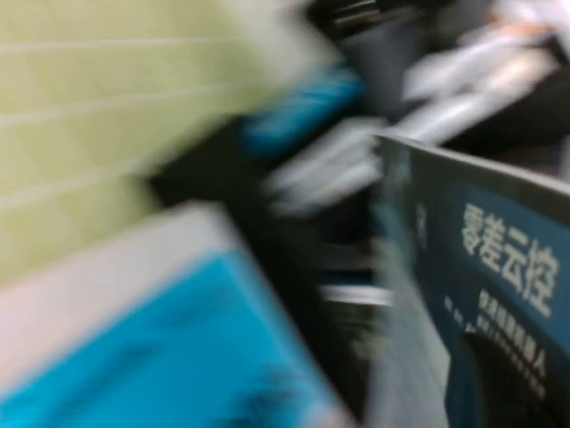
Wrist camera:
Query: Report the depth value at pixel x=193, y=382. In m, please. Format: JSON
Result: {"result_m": 0.255}
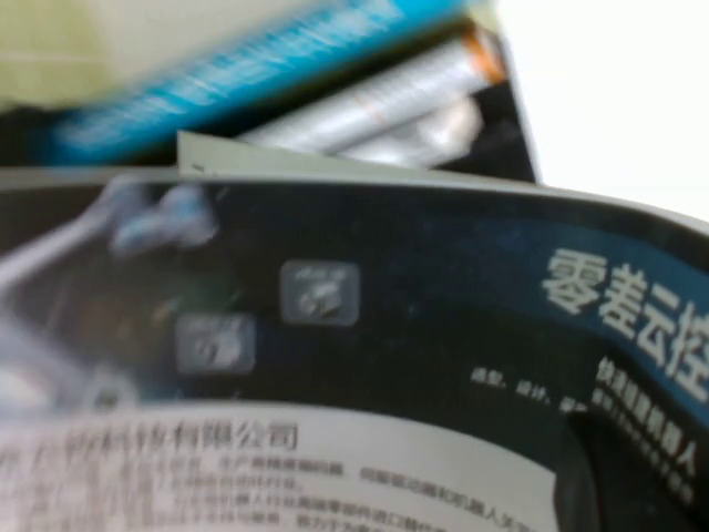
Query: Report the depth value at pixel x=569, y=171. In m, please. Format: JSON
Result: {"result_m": 0.427}
